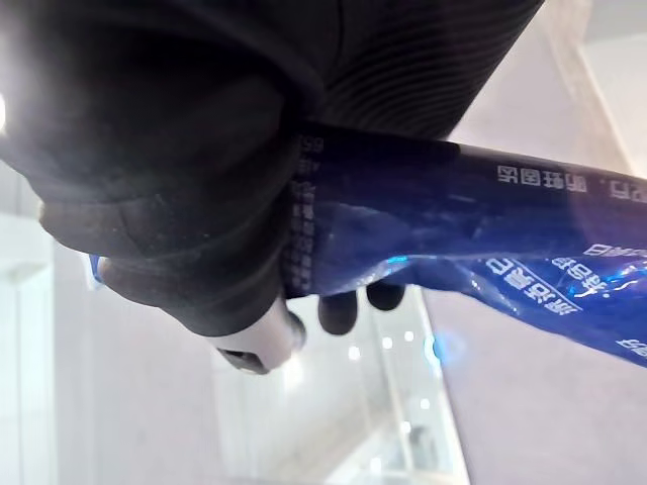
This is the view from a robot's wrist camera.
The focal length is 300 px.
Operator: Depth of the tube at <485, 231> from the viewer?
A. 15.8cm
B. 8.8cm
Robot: B
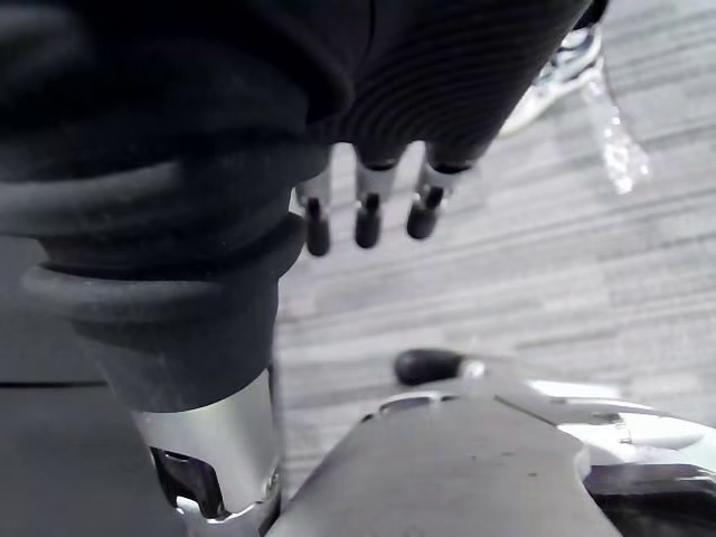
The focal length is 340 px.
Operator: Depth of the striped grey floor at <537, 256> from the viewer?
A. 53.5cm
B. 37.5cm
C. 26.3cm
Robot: A
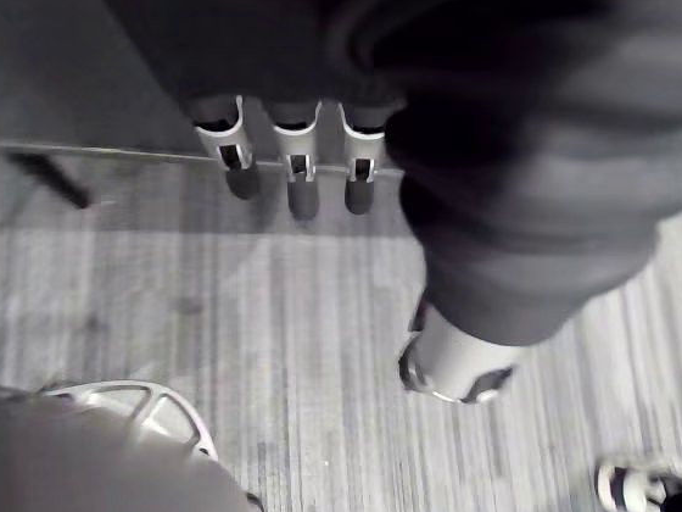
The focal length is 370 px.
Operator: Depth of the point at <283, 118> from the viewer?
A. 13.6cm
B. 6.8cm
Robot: A
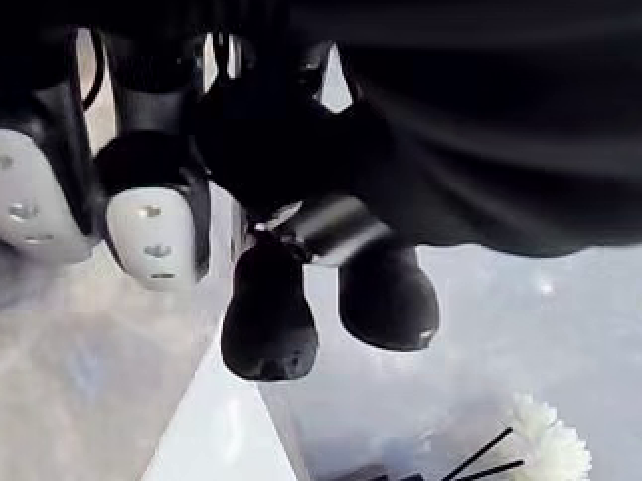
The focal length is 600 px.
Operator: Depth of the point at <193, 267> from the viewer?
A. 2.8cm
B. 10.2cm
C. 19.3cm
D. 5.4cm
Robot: B
